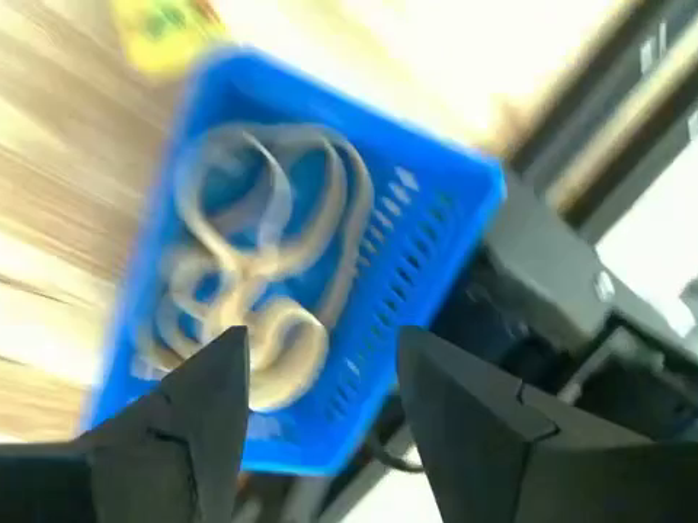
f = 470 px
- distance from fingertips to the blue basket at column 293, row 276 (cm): 11.3
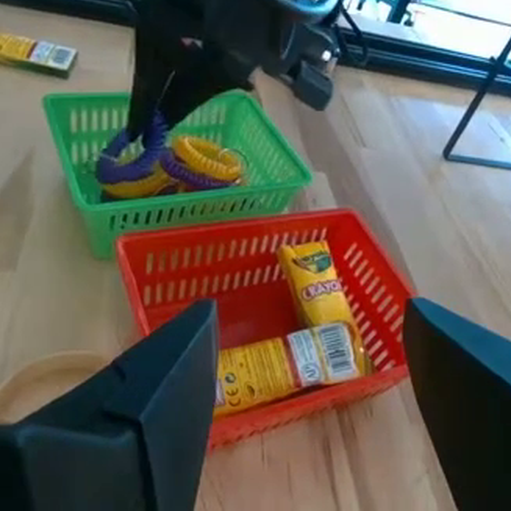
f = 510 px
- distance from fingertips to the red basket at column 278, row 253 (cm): 19.9
